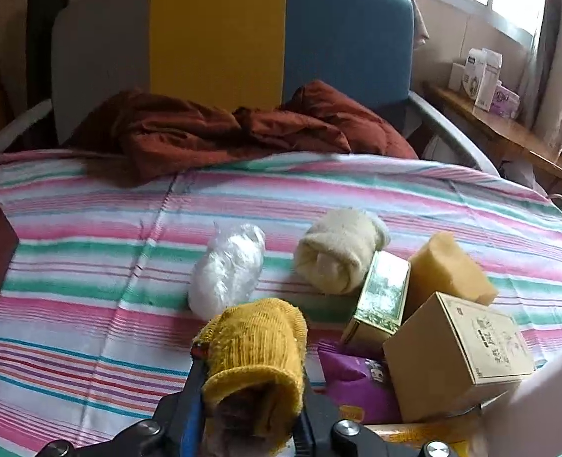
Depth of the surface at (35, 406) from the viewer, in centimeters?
I'd say 11.8 cm.
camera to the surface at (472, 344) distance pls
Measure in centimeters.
Looks like 11.6 cm.
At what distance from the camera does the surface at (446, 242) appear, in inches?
Somewhere near 7.8 in.
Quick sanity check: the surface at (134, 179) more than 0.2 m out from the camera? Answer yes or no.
Yes
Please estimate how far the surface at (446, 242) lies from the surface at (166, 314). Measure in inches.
I'd say 8.0 in.
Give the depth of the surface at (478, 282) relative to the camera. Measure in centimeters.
Close to 16.9 cm.
